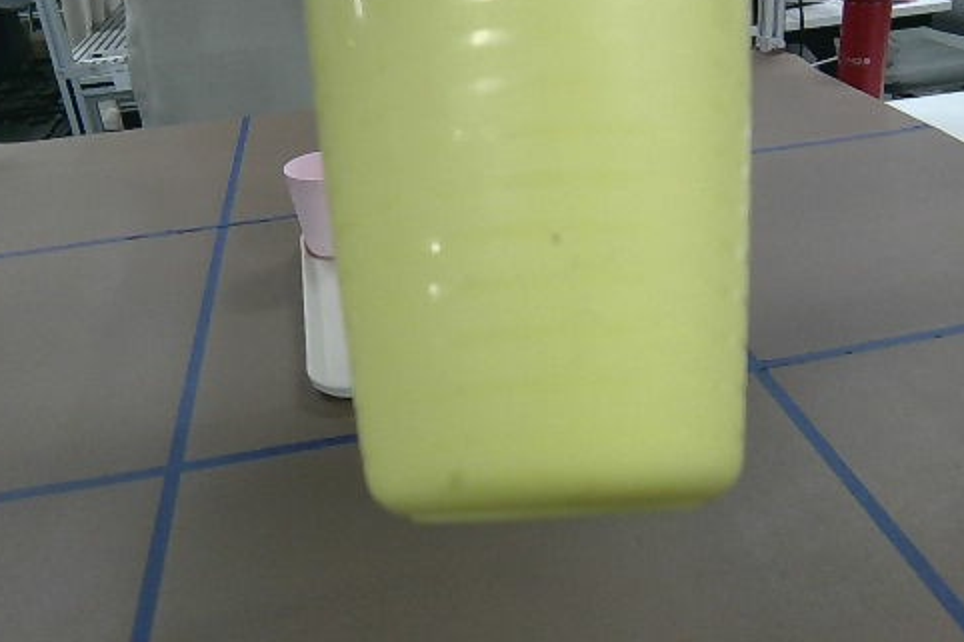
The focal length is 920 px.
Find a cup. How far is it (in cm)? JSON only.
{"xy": [531, 269], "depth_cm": 14.9}
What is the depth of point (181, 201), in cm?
102.9
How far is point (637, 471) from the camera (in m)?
0.148
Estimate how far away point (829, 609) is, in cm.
45.8
